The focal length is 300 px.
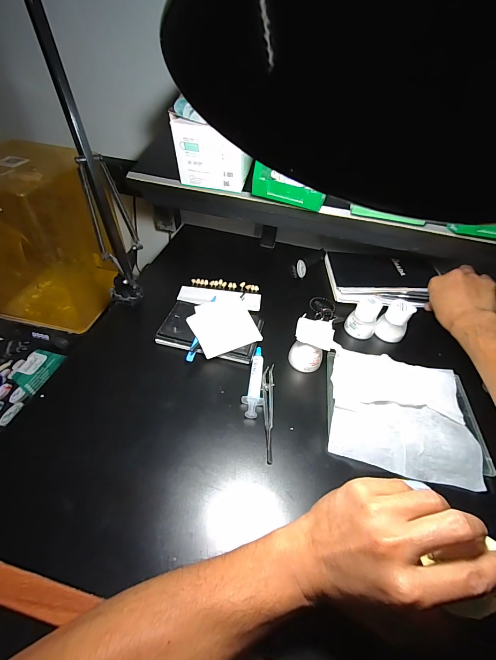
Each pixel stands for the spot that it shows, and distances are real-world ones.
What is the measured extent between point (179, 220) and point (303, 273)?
1.101 feet

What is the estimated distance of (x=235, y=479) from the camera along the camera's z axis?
0.341 metres

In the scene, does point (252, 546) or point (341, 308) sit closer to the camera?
point (252, 546)

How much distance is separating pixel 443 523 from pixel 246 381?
274 mm

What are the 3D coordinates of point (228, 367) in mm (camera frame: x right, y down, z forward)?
(-28, 55, 443)

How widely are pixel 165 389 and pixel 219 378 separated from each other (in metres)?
0.077

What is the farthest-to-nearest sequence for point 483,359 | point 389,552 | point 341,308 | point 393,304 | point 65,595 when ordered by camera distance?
1. point 341,308
2. point 393,304
3. point 483,359
4. point 65,595
5. point 389,552

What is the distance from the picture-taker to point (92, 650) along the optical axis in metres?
0.197

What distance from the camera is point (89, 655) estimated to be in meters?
0.195

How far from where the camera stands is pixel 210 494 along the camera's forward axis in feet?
1.074

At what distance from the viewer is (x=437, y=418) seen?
1.277ft

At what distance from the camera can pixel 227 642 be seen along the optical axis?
0.208 meters

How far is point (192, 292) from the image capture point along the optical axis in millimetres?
552

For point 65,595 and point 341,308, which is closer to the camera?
point 65,595

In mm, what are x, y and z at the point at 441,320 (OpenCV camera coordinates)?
(293, -15, 451)

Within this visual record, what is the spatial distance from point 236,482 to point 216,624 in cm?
13.4

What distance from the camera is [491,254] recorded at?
1.895ft

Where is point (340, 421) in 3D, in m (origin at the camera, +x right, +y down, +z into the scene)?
(0.119, 0.119, 0.385)

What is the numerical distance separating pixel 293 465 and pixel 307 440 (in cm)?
3.7

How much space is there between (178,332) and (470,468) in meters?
0.424

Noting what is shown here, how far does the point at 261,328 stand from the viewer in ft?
1.632

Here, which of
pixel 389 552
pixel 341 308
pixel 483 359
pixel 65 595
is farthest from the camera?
pixel 341 308

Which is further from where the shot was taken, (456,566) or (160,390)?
(160,390)
